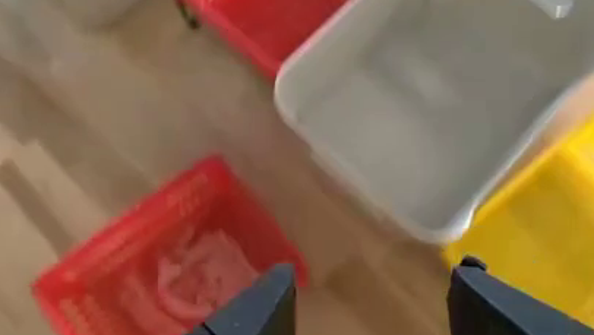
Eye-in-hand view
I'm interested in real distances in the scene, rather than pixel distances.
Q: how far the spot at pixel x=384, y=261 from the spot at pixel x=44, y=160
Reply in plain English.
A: Looks like 287 millimetres.
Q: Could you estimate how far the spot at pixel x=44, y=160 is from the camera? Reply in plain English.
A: About 398 millimetres from the camera.
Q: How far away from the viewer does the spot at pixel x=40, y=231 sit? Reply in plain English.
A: It's about 382 millimetres away.
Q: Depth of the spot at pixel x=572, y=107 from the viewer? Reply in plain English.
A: Roughly 397 millimetres from the viewpoint.
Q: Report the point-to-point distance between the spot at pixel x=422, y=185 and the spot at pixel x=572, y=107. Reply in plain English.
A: Close to 152 millimetres.
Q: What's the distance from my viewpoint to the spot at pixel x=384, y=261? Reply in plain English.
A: Its depth is about 374 millimetres.
